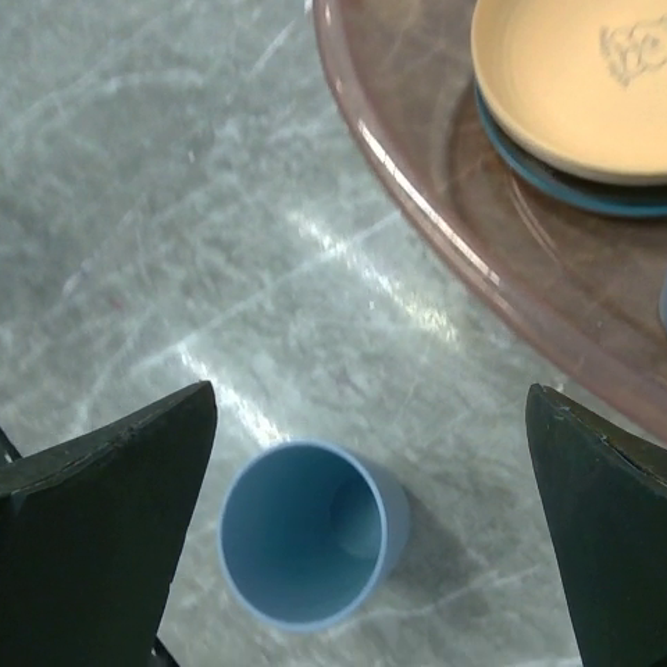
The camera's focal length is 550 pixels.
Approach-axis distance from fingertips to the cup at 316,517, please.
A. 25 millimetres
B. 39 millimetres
B
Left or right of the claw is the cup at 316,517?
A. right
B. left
B
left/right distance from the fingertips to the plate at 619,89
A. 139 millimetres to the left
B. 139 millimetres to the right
B
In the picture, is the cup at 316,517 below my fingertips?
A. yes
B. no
A
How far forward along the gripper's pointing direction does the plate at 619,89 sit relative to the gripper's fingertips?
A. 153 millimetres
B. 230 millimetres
B
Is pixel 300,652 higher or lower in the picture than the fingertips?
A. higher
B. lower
B
